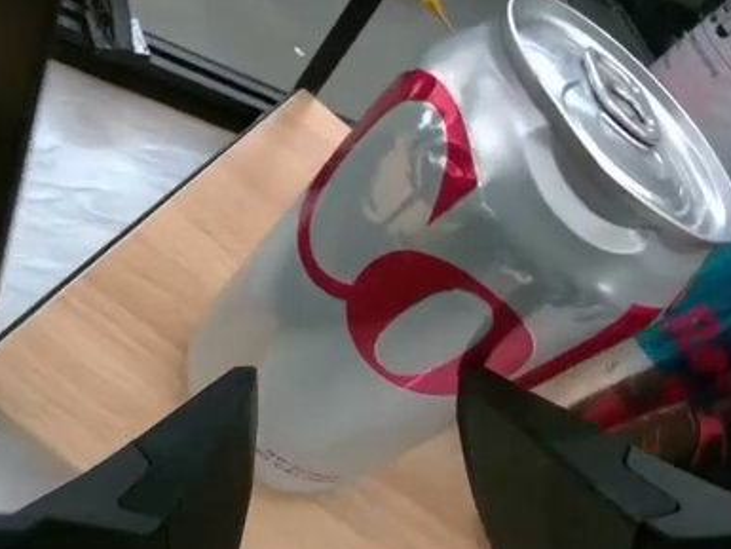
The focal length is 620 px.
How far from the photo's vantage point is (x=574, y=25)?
0.115m

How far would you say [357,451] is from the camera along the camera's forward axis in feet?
0.452

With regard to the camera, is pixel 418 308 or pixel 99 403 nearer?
pixel 418 308

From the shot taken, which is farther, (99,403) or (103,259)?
(103,259)

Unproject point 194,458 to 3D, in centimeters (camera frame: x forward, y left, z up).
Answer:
(6.8, 1.9, -2.1)

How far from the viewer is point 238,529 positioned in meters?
0.085

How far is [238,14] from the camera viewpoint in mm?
1921

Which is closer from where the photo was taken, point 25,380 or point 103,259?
point 25,380

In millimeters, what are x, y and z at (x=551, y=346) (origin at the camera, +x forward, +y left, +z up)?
(109, -31, -12)

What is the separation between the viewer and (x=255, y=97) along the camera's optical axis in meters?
0.309

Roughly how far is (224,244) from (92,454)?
0.280ft

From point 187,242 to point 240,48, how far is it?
5.867 ft

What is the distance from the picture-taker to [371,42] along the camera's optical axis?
232.0cm

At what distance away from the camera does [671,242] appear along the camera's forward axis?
99mm

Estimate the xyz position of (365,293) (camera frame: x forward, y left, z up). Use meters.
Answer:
(0.114, 0.000, -0.004)

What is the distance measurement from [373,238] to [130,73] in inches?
8.74

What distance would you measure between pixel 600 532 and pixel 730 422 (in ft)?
0.347

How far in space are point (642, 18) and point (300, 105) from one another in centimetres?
437.7

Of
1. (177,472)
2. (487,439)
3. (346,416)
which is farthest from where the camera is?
(346,416)

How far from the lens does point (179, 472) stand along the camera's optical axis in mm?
64

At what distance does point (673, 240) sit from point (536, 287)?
0.84 inches

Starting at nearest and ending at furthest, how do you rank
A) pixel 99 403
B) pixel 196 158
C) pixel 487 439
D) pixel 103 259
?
pixel 487 439 → pixel 99 403 → pixel 103 259 → pixel 196 158

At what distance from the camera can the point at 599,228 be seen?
96 millimetres
